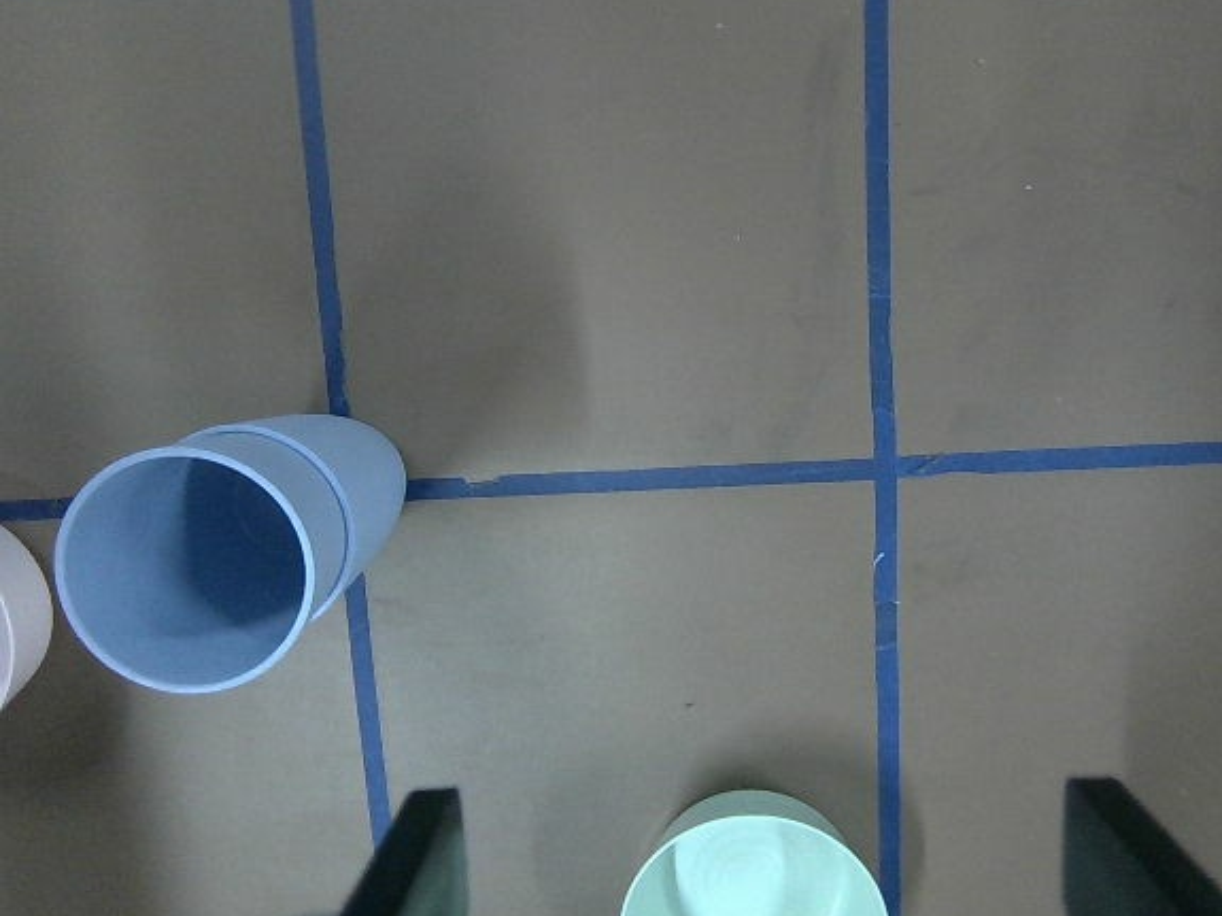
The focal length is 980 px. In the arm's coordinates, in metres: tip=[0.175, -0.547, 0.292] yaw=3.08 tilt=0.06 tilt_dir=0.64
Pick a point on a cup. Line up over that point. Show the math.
Cup: pixel (753, 878)
Where the gripper would land: (740, 494)
Error right in the image ≈ 0.005 m
Error up in the image ≈ -0.194 m
Image right, in the arm's axes = (cos(yaw), sin(yaw)) = (cos(3.08), sin(3.08)) = (-0.998, 0.062)
Image up, in the arm's axes = (-sin(yaw), cos(yaw)) = (-0.062, -0.998)
Move = error right · image right + error up · image up = 0.005 · (-0.998, 0.062) + (-0.194) · (-0.062, -0.998) = (0.007, 0.194) m
New position = tip + move = (0.175, -0.547) + (0.007, 0.194) = (0.182, -0.353) m
Distance to move = √(0.007² + 0.194²) = 0.194 m
Lined up before the move (within 0.02 m)? 0.194 ≥ 0.02, so no
